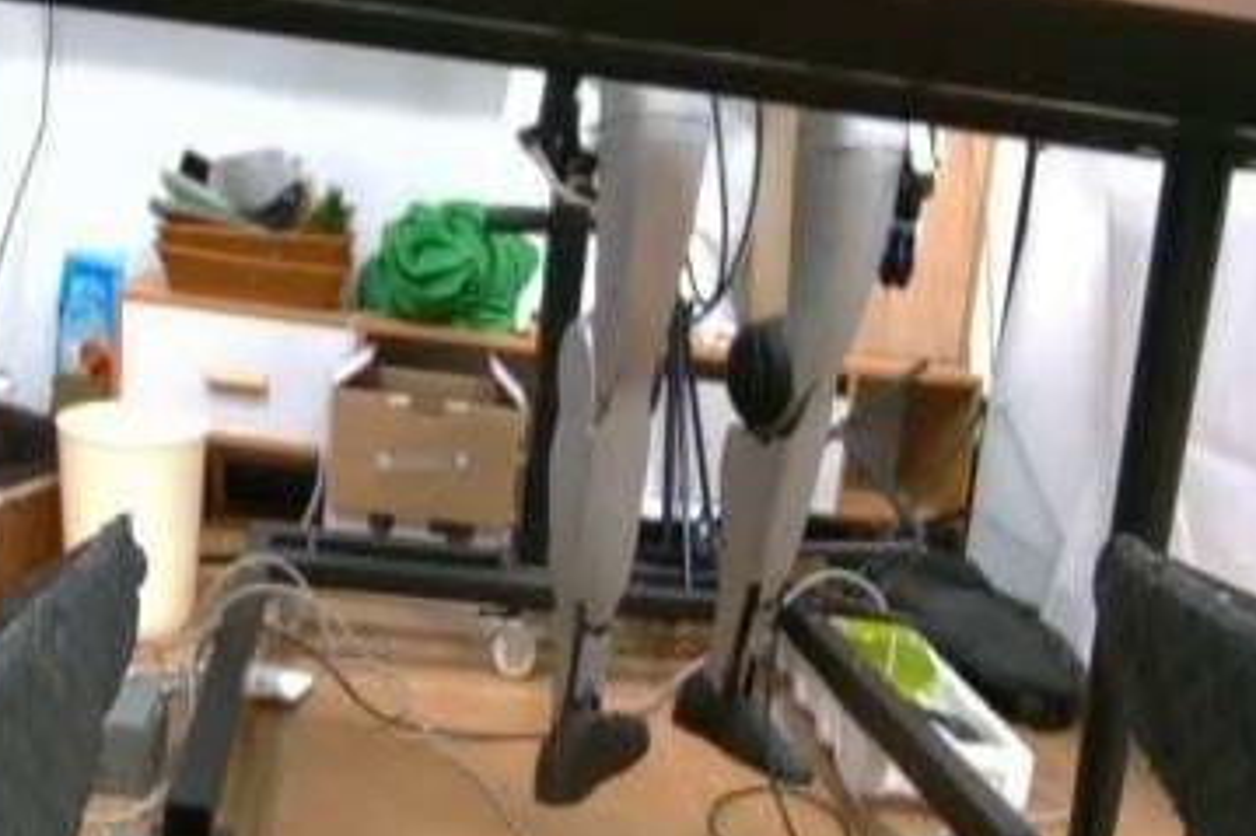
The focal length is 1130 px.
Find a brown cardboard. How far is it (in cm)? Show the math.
Pixel: (425, 438)
Endpoints: (329, 430), (521, 448)
Span in the image = √((521 − 329)² + (448 − 430)²) = 193 px
Actual span ≈ 36.7 cm
Distance = focal length × actual span / span in the image = 1130 × 36.7 / 193 = 214.9 cm
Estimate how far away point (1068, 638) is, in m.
2.21
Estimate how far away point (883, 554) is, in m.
2.20
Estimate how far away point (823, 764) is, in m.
1.86
